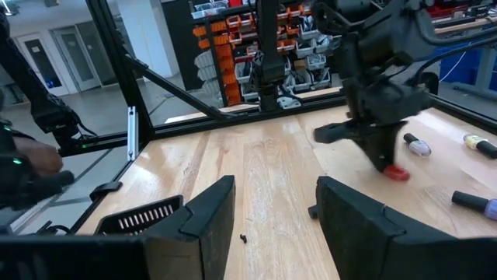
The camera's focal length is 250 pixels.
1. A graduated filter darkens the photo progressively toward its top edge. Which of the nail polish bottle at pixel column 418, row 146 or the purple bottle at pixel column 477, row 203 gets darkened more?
the nail polish bottle
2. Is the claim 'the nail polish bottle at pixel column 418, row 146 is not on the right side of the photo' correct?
no
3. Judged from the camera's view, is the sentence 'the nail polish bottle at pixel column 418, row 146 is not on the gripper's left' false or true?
true
